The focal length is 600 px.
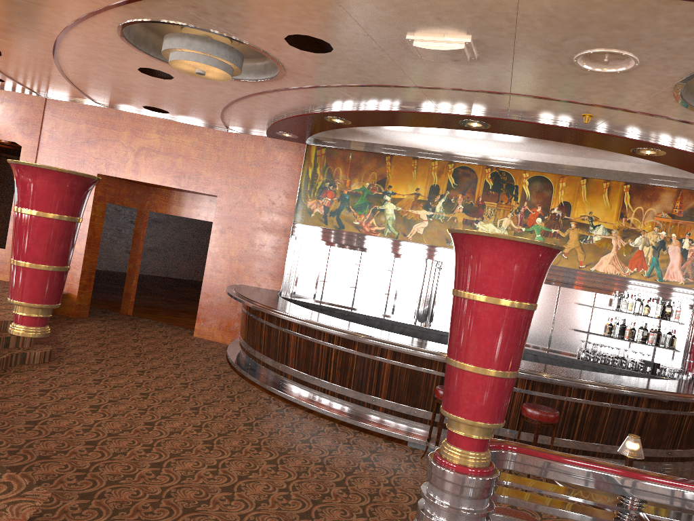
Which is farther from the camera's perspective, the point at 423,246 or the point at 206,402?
the point at 423,246

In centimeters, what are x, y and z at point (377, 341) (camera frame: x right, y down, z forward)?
(32, 76, 629)

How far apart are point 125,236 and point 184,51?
15037 mm

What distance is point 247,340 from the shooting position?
8.42 metres

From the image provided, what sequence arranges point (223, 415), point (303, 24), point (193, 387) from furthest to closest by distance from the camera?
point (193, 387) > point (223, 415) > point (303, 24)

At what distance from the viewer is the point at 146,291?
51.9 feet

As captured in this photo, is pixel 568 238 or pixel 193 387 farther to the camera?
pixel 568 238

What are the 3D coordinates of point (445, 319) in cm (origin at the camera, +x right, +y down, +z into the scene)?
(155, 79, 946)

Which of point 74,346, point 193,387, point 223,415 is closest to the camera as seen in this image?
point 223,415

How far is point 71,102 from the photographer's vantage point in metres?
10.1

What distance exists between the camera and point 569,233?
8704 millimetres

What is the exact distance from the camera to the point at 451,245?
9.26m

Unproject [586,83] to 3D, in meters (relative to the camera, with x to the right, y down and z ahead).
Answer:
(1.98, -1.53, 4.98)

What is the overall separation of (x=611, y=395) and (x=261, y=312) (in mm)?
4295

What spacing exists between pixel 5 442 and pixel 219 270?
5820 millimetres

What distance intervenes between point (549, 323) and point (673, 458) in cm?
270

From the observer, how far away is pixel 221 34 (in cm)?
536

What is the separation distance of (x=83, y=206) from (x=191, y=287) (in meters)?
16.4

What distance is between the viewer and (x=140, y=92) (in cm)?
854

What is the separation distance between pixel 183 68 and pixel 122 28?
2.18 ft

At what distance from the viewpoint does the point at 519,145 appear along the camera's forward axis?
855 cm

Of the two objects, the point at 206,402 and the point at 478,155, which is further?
the point at 478,155

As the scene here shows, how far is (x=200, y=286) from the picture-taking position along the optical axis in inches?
773
